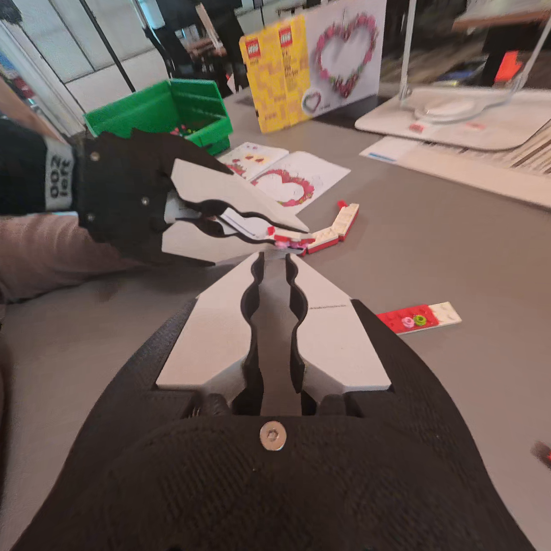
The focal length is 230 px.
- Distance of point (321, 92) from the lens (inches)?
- Roughly 16.9 in.
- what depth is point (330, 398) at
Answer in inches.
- That's 2.4 in.
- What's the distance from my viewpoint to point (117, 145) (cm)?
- 15.1 cm.
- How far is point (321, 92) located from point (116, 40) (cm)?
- That's roughly 713.2 cm.
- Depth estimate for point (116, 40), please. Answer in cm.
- 478.1 cm.
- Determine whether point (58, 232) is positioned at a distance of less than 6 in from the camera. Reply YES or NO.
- NO
